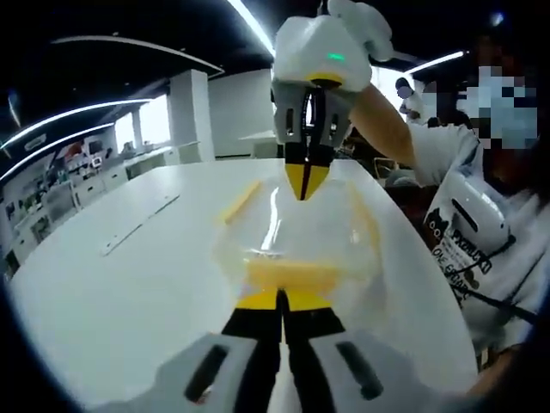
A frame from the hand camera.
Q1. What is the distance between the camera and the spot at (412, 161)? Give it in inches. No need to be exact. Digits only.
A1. 12

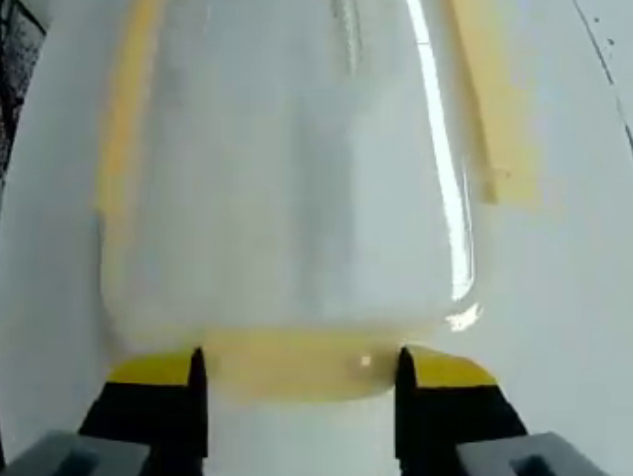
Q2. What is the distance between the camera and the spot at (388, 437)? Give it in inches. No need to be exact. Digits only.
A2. 9

